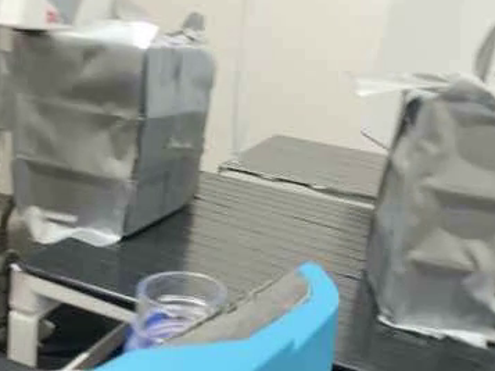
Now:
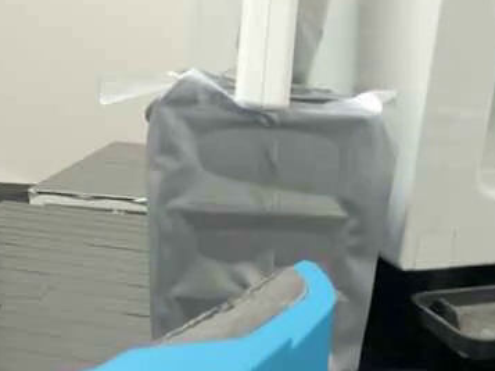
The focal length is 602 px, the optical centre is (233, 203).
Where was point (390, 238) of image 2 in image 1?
out of view
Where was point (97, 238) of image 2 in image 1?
[294, 212]
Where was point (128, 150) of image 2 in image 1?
[292, 143]
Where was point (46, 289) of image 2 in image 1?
[267, 245]
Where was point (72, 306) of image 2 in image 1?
[293, 261]
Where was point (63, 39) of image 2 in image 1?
[224, 36]
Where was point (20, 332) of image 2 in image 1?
[259, 273]
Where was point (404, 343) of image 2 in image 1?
out of view
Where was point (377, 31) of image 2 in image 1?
out of view
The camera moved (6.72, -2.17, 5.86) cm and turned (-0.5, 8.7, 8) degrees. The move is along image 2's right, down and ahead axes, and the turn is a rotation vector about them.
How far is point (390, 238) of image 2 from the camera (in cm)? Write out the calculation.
Same point in image 1: out of view, so can't triangulate
Estimated depth: about 26.4 cm
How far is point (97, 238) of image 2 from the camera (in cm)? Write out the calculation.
Same point in image 1: (294, 212)
Lens distortion: small
Without the rotation = (294, 212) rotated by (0.5, -8.7, -8) degrees = (203, 205)
Shift in x = 203 - 97 = 106 px
Pixels from centre = 203 - 233 = -30 px
Depth = (focal length * move right - pixels from centre * move ahead) / shift = (602 * 6.72 - (-30) * 5.86) / 106 = (4045.44 - (-175.8)) / 106 = 4221.24 / 106 = 39.8 cm
